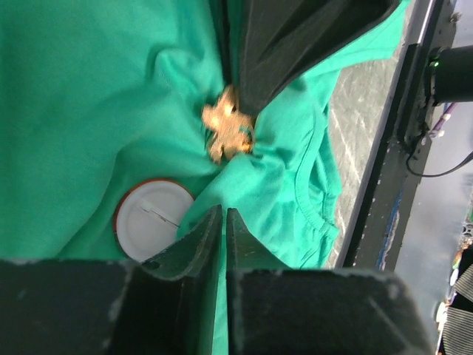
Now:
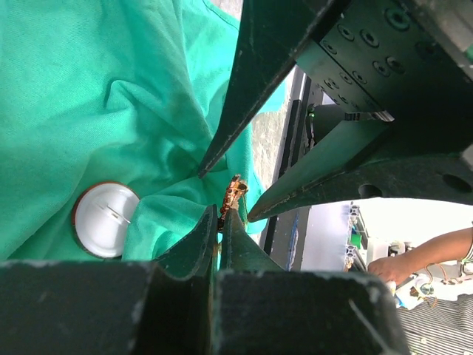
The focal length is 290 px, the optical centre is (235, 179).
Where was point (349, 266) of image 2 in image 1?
[464, 247]
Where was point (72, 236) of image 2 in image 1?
[114, 244]
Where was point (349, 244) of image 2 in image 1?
[469, 222]
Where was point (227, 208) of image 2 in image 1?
moved
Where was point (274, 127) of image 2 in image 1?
[378, 86]
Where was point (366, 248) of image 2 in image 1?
out of view
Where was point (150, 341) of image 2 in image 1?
on the gripper
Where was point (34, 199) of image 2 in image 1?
[60, 212]
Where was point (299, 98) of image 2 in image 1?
[418, 41]
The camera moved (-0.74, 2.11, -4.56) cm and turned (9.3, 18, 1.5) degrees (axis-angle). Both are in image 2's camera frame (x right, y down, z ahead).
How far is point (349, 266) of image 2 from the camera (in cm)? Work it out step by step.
Same point in image 1: (464, 247)
Lens distortion: small
With the camera's turn undone = (464, 247) rotated by (-9.3, -18, -1.5) degrees = (351, 279)
Disparity in y = 279 − 266 = 13 px
Pixels from centre = 279 − 179 = 100 px
Depth = (focal length × move down − pixels from centre × move ahead) ÷ disparity = (290 × 2.11 − 100 × (-4.56)) ÷ 13 = (611.9 − (-456)) ÷ 13 = 1067.9 ÷ 13 = 82.1 cm
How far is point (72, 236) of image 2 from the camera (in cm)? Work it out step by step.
Same point in image 1: (114, 244)
Lens distortion: small
With the camera's turn undone = (114, 244) rotated by (-9.3, -18, -1.5) degrees = (-24, 323)
Disparity in x = -24 − 72 = -96 px
Pixels from centre = -24 − 235 = -259 px
Depth = (focal length × move right − pixels from centre × move ahead) ÷ disparity = (290 × (-0.74) − (-259) × (-4.56)) ÷ (-96) = (-214.6 − 1181.04) ÷ (-96) = -1395.64 ÷ (-96) = 14.5 cm
